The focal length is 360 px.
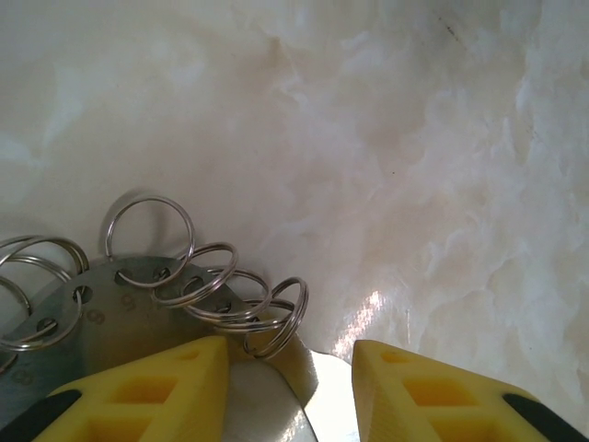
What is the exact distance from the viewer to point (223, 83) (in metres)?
0.11

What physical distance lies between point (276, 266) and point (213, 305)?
0.072ft

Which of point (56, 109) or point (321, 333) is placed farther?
point (321, 333)

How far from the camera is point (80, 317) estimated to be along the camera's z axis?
84 millimetres

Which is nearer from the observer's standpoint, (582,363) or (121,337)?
(121,337)

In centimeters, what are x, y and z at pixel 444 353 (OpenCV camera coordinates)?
(5.5, 4.6, 12.8)

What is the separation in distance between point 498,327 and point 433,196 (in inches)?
2.27

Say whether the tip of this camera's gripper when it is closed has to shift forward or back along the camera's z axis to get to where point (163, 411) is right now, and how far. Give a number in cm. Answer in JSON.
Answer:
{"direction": "back", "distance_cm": 3.4}

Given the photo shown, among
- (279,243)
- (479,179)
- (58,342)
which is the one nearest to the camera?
(58,342)

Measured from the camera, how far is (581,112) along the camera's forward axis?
6.83 inches

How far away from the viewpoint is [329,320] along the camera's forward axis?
11.2 centimetres

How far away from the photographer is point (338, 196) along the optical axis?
0.386ft

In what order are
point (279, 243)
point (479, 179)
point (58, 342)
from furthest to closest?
point (479, 179)
point (279, 243)
point (58, 342)

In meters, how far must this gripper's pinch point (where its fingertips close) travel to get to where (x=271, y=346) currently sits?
0.01

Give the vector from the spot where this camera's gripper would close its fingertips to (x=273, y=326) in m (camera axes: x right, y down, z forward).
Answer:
(-0.005, -0.005, 0.008)

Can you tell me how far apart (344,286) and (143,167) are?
6.9 centimetres

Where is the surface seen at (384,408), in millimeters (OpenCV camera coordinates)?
(18, 34, 67)

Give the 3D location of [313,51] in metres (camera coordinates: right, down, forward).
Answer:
(0.008, -0.057, 0.119)

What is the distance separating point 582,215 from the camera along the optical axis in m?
0.17

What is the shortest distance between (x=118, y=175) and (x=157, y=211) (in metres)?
0.01

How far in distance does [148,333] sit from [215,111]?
6.3cm

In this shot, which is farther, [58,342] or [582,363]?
[582,363]

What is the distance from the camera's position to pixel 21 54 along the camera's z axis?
8.8 cm

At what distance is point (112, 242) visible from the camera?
0.09 m

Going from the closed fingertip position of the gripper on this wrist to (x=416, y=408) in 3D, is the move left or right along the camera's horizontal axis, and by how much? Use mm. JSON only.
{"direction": "right", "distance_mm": 21}

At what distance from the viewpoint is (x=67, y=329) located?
0.271 ft

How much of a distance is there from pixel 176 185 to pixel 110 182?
1.6 centimetres
